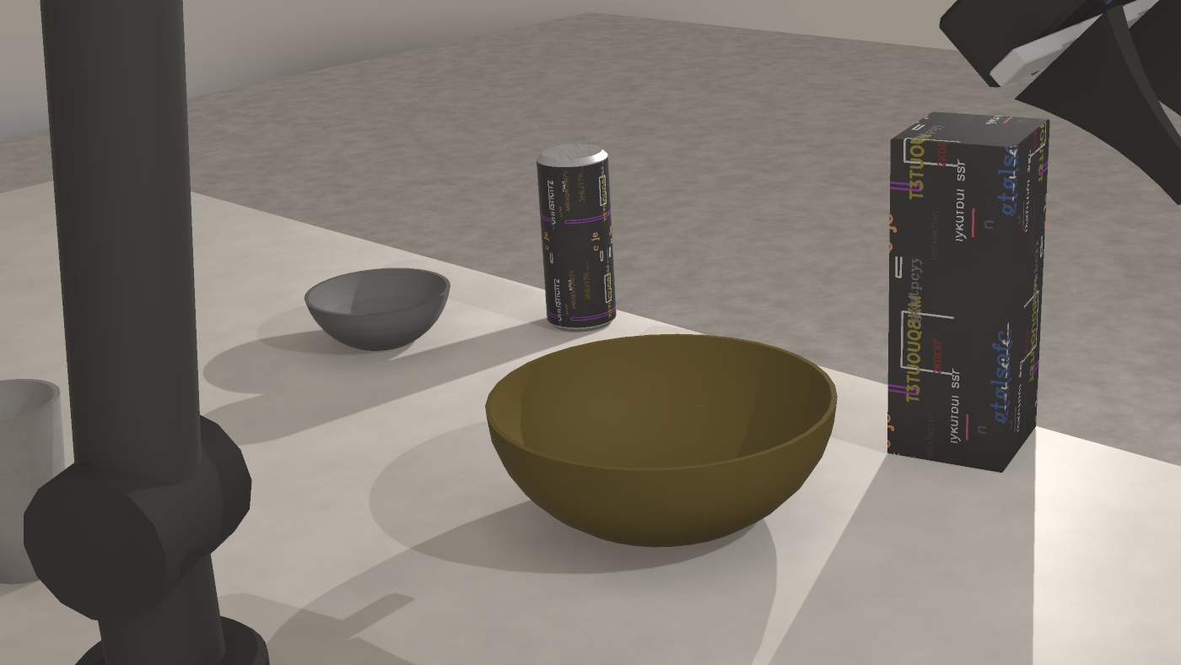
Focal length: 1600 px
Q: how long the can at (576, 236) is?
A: Physically, the can at (576, 236) is about 14.0 centimetres in length.
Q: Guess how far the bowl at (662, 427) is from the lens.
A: The bowl at (662, 427) appears at a camera distance of 98.3 centimetres.
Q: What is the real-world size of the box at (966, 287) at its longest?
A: The object referred to as the box at (966, 287) is roughly 20.7 centimetres long.
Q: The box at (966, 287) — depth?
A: From where the picture was taken, the box at (966, 287) is about 91.8 centimetres away.
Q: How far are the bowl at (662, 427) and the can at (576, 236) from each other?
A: The vector from the bowl at (662, 427) to the can at (576, 236) has a length of 24.2 centimetres.
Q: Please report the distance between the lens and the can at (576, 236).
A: In this image, the depth of the can at (576, 236) is roughly 118.1 centimetres.
